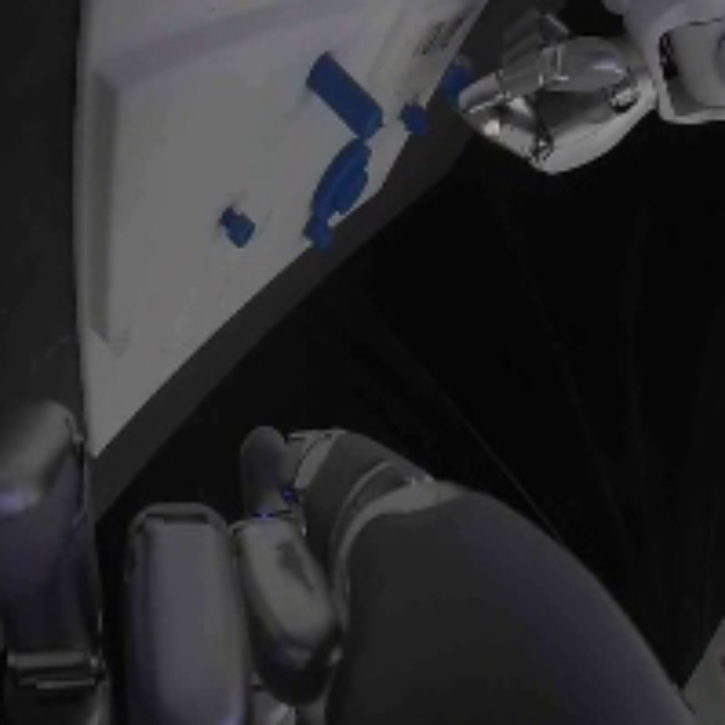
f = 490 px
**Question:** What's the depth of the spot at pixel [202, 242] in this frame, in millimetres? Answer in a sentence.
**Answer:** The distance between the lens and the spot at pixel [202, 242] is 254 mm.

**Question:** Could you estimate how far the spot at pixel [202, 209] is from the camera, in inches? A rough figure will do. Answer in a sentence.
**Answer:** Relative to the camera, the spot at pixel [202, 209] sits at a depth of 9 in.

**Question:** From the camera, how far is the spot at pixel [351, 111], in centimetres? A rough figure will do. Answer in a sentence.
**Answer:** Relative to the camera, the spot at pixel [351, 111] sits at a depth of 23 cm.

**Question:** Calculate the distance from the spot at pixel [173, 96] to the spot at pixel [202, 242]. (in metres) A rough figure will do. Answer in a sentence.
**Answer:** The direct distance between the spot at pixel [173, 96] and the spot at pixel [202, 242] works out to 0.10 m.

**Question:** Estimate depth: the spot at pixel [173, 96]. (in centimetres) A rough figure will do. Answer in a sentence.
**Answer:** The z-distance from the camera to the spot at pixel [173, 96] is 16 cm.

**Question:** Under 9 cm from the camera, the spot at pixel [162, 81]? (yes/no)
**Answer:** No

